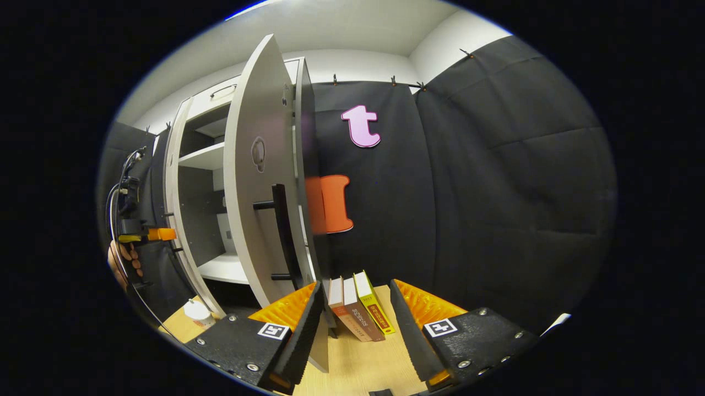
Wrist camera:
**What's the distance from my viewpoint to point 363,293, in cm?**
The camera is separated from point 363,293 by 44.5 centimetres.

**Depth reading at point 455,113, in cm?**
The z-distance from the camera to point 455,113 is 65.9 centimetres.

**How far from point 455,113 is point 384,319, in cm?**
The distance from point 384,319 to point 455,113 is 102.9 centimetres.

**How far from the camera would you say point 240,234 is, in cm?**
Point 240,234 appears at a camera distance of 14.1 centimetres.

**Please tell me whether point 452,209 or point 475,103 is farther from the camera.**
Checking point 452,209 against point 475,103, the farther from the camera turns out to be point 452,209.

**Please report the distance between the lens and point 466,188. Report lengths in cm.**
The z-distance from the camera to point 466,188 is 69.8 centimetres.

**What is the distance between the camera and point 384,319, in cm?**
The camera's distance to point 384,319 comes out to 44.2 centimetres.

